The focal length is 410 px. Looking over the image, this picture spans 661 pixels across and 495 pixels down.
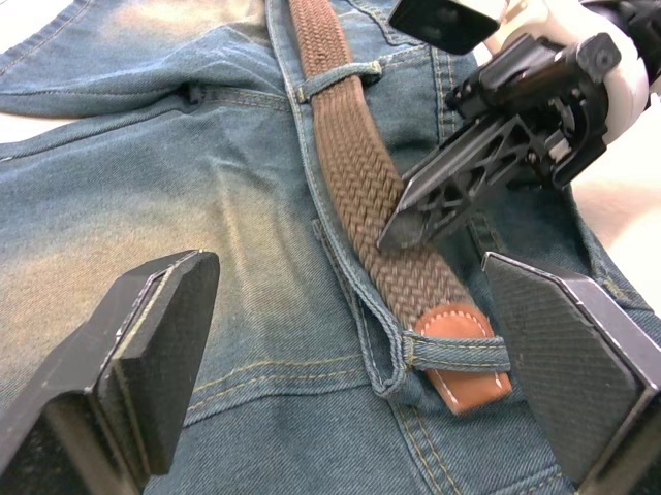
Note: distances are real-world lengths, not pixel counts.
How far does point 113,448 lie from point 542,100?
0.541ft

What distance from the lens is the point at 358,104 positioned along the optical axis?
22.1 centimetres

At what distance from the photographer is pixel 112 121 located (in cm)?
24.5

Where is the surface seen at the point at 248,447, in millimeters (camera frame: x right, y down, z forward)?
(-30, 73, 146)

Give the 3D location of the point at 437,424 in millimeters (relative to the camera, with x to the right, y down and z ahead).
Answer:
(41, 68, 154)

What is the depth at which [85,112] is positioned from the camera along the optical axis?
0.815 ft

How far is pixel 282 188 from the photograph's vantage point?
22.2 centimetres

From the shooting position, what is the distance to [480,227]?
199mm

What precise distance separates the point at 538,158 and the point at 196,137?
183 millimetres

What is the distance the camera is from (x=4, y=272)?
7.47 inches

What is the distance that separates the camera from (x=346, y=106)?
22.4 cm

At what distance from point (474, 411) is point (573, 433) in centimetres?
9.0

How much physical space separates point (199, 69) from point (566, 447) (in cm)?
26.2

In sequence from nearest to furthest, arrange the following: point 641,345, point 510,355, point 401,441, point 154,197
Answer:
point 641,345
point 510,355
point 401,441
point 154,197

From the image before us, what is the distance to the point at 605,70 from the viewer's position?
0.136 m

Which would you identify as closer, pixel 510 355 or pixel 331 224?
pixel 510 355

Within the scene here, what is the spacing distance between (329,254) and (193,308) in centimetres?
11.5

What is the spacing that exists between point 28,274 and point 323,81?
0.184 metres

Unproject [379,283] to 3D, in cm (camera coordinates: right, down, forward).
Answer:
(2.0, 1.5, 17.0)

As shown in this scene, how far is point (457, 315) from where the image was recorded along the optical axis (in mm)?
158

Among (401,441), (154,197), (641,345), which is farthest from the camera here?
(154,197)

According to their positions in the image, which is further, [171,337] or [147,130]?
[147,130]

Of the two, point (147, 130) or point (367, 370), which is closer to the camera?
point (367, 370)
